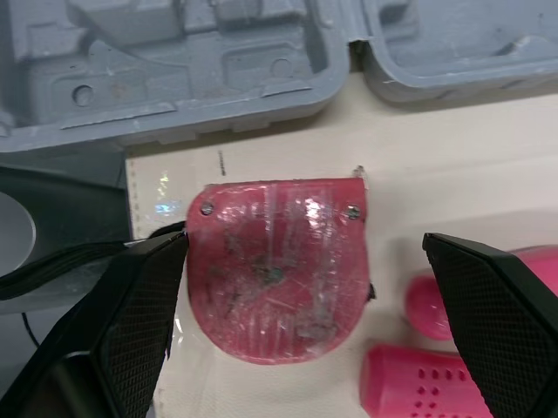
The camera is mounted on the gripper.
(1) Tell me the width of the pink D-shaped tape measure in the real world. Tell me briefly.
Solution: About 52 mm across.
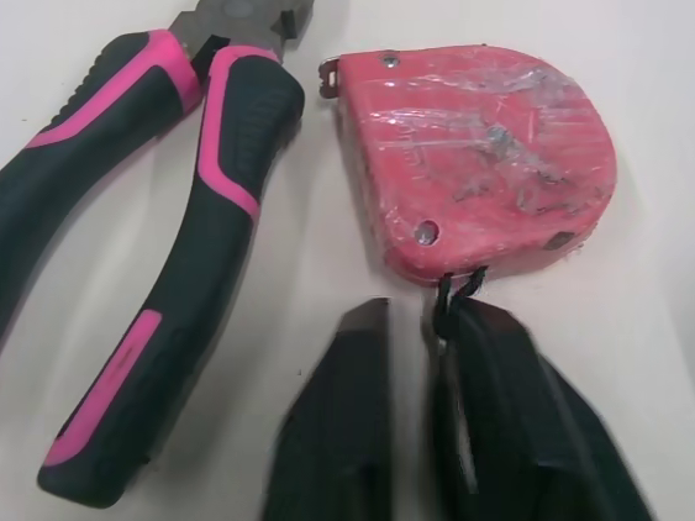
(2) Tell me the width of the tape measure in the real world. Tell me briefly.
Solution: About 56 mm across.
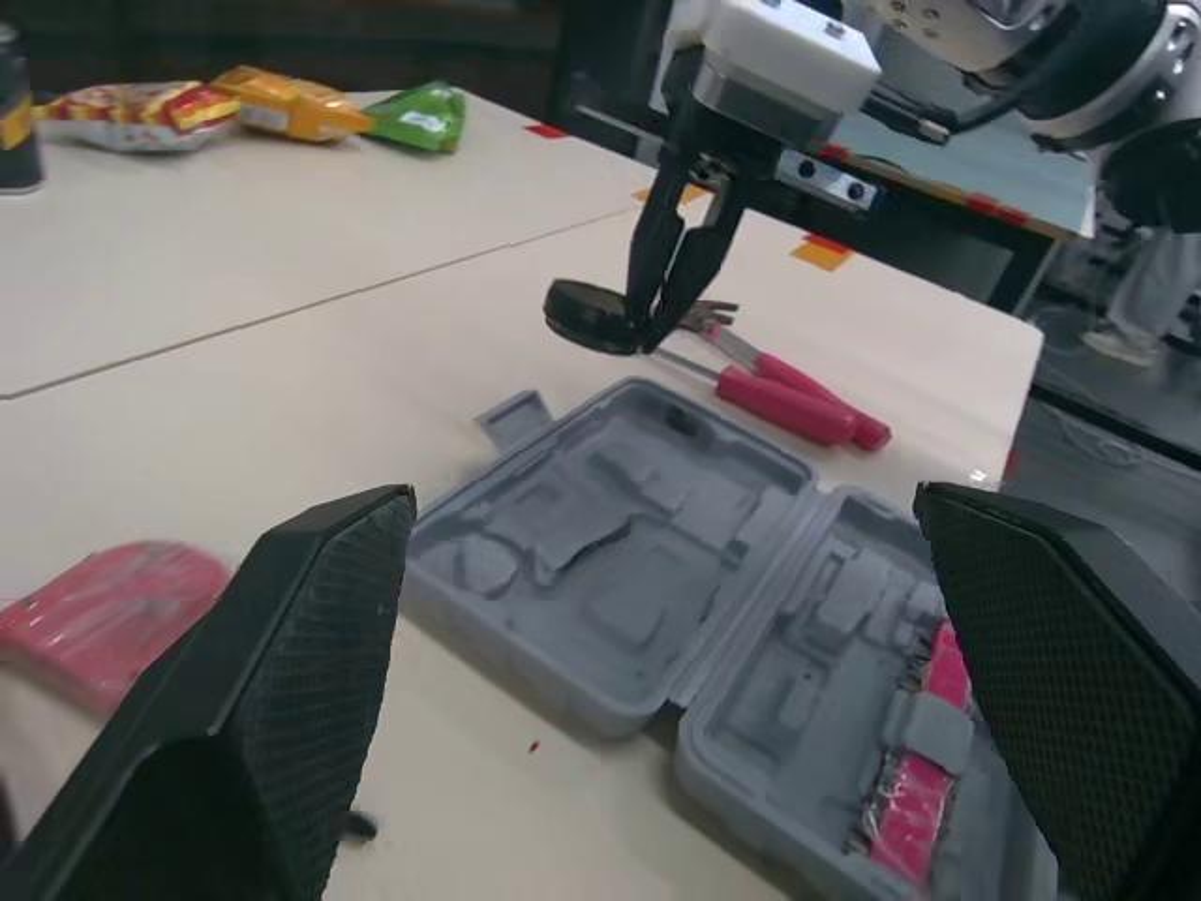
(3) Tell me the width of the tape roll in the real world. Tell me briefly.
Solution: About 29 mm across.
